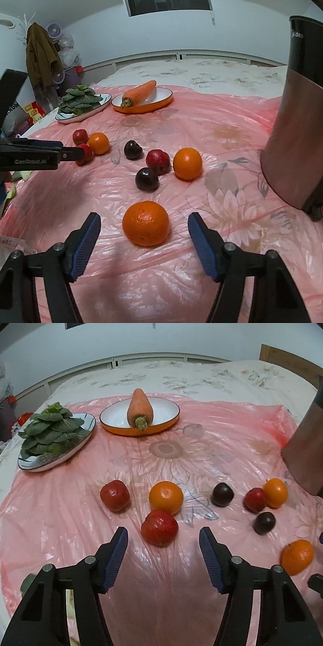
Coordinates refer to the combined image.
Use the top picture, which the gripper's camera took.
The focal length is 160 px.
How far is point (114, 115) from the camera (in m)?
0.370
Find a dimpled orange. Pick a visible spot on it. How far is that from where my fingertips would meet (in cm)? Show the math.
Where the fingertips would meet: pixel (146, 216), depth ≈ 12.9 cm
Dimpled orange: pixel (146, 223), depth ≈ 13.0 cm
Forward = object depth - fingertip depth = 13.0 - 12.9 = 0.1 cm
Right of the fingertips ≈ 0.0 cm
Down from the fingertips ≈ 0.6 cm
Total distance = √(forward² + right² + down²) = √(0.1² + 0.0² + 0.6²) = 0.6 cm
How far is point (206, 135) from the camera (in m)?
0.253
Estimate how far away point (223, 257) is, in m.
0.067
